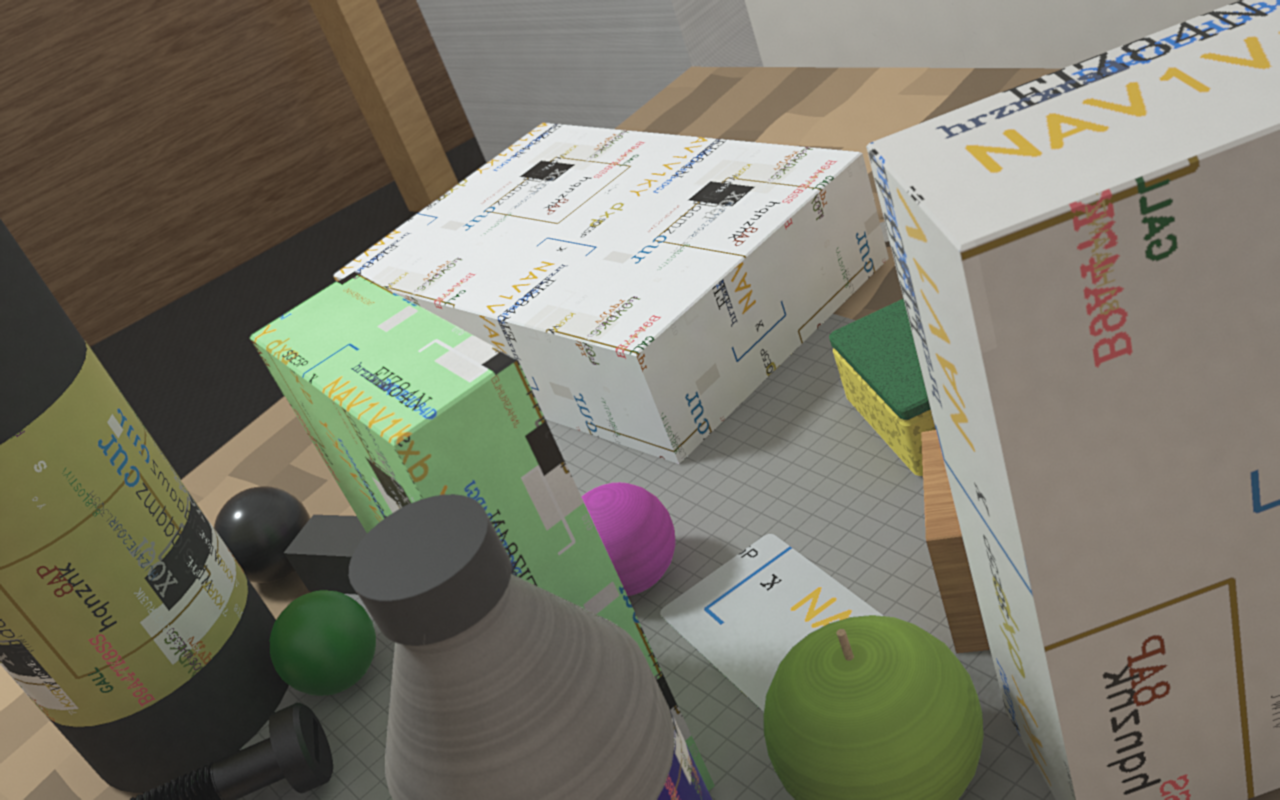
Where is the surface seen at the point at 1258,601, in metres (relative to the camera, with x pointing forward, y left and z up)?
(0.308, -0.147, -0.048)

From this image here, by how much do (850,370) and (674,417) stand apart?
76mm

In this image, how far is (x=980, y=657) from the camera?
1.366ft

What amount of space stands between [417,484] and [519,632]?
0.061m

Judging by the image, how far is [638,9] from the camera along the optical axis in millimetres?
1908

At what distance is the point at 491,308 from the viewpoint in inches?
23.03

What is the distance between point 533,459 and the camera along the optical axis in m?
0.327

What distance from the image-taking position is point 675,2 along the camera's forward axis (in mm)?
1863

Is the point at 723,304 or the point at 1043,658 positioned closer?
the point at 1043,658

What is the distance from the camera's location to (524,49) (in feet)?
6.990

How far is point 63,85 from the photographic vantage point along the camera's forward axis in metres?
2.636

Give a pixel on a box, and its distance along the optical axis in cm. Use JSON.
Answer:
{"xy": [640, 270], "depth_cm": 56.8}

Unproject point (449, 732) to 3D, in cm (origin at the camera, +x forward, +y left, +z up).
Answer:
(26.2, 3.9, -6.7)

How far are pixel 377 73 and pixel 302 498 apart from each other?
7.099ft

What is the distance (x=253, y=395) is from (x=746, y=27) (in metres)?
1.137

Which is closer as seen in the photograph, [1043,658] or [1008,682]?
[1043,658]

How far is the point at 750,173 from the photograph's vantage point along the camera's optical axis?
0.609 metres

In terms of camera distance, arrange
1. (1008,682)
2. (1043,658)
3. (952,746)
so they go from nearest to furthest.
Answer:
(1043,658)
(952,746)
(1008,682)
